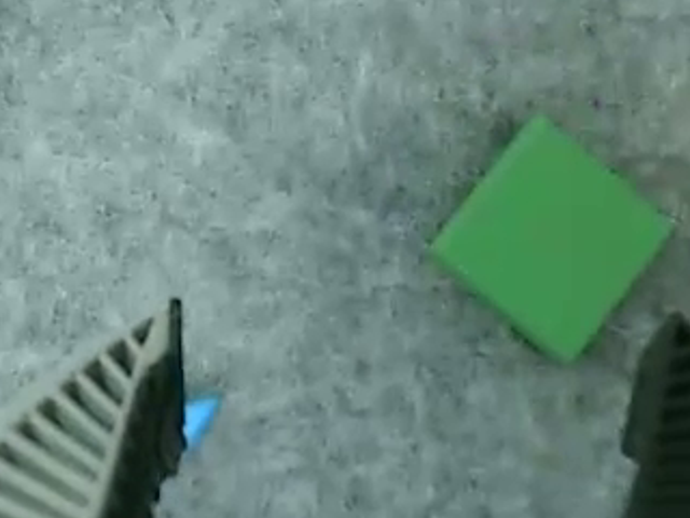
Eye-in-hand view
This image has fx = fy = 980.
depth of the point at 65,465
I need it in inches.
about 3.9 inches
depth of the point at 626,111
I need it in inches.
about 7.5 inches
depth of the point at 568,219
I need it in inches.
about 7.1 inches
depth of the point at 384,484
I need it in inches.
about 7.3 inches
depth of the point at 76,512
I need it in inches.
about 3.6 inches
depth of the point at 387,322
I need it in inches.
about 7.3 inches
